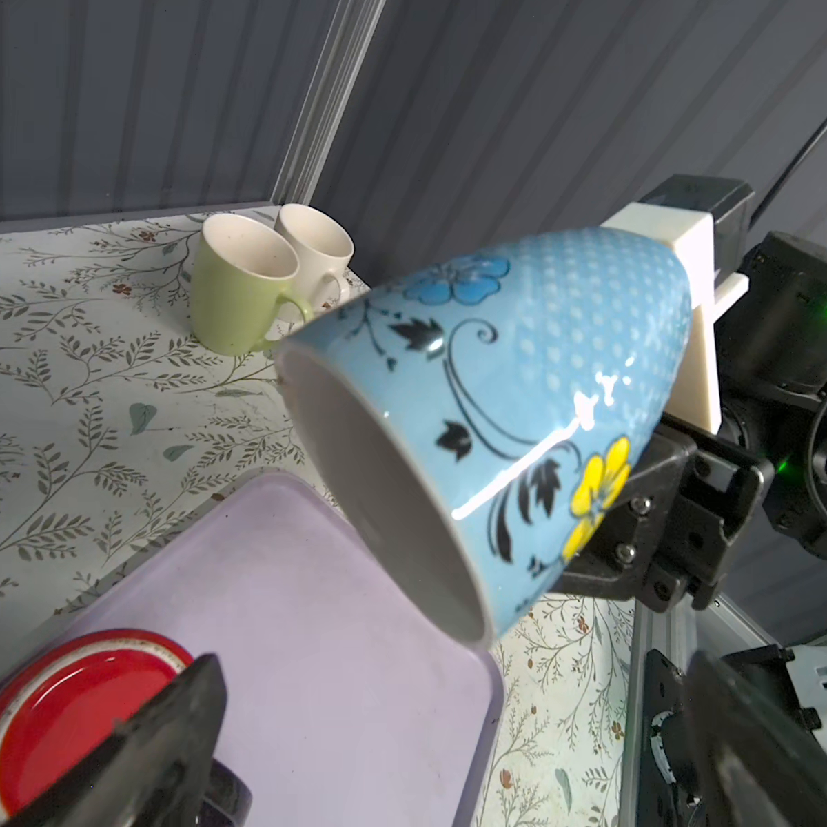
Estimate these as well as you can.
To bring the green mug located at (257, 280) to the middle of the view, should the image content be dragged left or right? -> Right.
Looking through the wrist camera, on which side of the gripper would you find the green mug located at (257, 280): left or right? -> Left.
